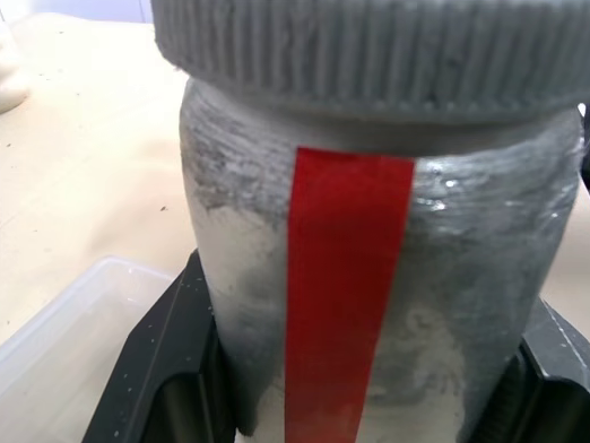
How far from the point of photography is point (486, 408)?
0.07m

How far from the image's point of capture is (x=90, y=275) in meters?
0.26

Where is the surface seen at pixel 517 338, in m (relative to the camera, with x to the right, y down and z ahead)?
(0.030, 0.016, 0.060)

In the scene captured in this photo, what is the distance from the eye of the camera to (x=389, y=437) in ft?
0.20

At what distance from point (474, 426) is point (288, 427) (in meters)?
0.03

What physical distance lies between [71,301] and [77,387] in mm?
59

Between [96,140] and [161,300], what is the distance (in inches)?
15.09

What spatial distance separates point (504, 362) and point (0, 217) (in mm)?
352

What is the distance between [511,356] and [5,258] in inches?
12.00

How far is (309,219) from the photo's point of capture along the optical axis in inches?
2.09

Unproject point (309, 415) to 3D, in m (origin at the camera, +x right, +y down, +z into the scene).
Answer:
(0.002, 0.026, 0.060)

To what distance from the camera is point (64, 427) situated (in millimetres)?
183

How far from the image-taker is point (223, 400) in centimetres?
6.7

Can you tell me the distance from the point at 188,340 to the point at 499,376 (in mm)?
44

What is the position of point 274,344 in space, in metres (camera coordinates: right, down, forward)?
(-0.003, 0.015, 0.056)

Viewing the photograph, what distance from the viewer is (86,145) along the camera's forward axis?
0.40m

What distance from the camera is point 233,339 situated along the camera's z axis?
6.1cm

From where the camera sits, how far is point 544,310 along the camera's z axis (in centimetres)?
6.8
